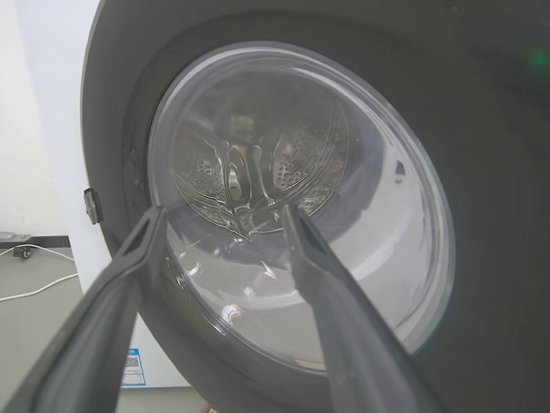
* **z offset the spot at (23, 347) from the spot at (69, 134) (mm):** 307
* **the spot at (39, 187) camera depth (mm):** 927
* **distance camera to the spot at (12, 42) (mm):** 730
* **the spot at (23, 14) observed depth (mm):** 289
